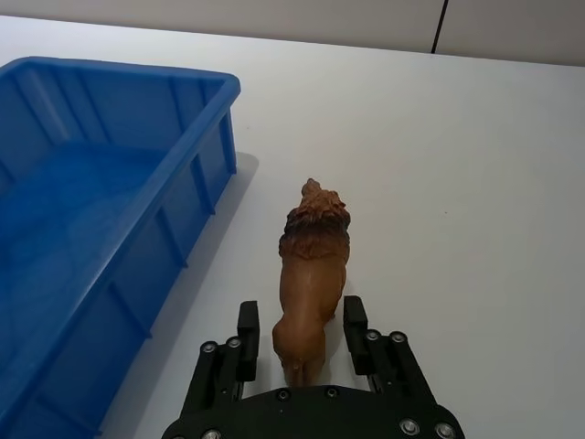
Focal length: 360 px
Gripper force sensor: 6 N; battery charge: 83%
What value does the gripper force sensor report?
The gripper force sensor reports 6 N.
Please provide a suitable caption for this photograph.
A toy lion lies between the fingers of a black gripper, beside a blue bin.
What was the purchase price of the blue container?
The photograph cannot reveal that.
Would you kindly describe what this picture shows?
The picture shows a black two-fingered gripper positioned around a brown lion figurine on a white surface, with a blue plastic container to the left.
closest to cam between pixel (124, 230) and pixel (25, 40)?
pixel (124, 230)
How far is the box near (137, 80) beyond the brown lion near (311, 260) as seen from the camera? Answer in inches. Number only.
3.9
